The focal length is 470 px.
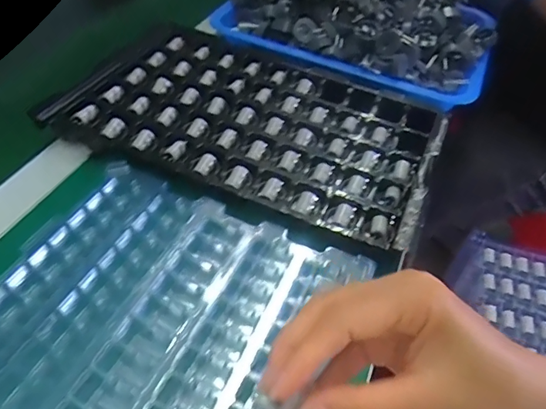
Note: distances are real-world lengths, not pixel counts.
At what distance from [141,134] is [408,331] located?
1.006ft

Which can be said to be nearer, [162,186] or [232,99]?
[162,186]

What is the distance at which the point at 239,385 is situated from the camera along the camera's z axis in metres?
0.280

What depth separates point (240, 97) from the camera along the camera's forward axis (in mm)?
482

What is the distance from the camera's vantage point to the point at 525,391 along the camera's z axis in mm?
209

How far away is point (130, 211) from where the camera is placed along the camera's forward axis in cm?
37.0

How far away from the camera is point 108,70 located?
18.54 inches

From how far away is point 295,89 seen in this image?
498 mm

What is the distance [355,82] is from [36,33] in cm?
237.9

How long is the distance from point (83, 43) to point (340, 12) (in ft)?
2.823

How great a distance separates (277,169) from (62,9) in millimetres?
2350

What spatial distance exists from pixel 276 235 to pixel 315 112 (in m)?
0.169

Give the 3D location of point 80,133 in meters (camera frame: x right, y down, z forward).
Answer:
(-0.175, -0.064, 0.425)

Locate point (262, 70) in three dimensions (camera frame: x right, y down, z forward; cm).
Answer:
(-1.2, -15.1, 52.4)

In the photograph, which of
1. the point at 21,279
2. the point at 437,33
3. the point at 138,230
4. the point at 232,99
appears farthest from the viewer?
the point at 437,33

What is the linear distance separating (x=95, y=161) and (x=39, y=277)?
0.119m

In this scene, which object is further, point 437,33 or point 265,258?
point 437,33

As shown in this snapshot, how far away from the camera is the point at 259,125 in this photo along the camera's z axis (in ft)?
1.510

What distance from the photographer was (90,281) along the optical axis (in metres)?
0.322

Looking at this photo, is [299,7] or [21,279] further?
[299,7]

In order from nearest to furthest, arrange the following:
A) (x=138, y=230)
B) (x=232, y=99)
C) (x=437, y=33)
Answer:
(x=138, y=230) → (x=232, y=99) → (x=437, y=33)

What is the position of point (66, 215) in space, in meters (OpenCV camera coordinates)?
(-0.157, 0.009, 0.355)

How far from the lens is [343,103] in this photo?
49.7 centimetres
